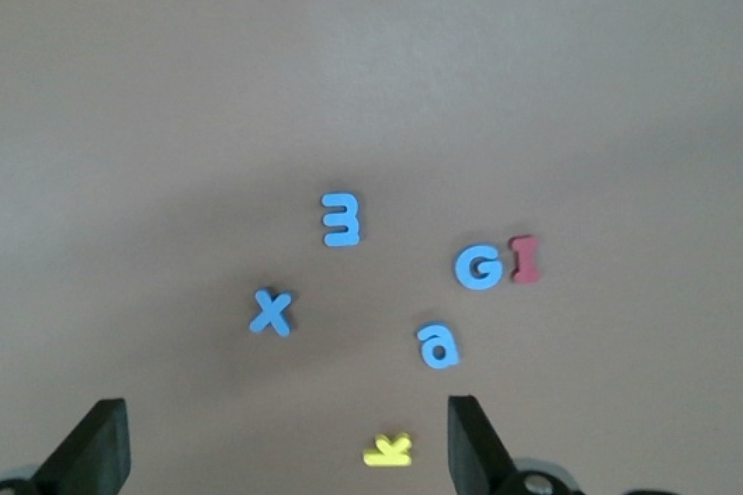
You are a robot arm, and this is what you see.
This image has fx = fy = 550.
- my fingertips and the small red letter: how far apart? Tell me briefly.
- Estimated at 27.0 centimetres.
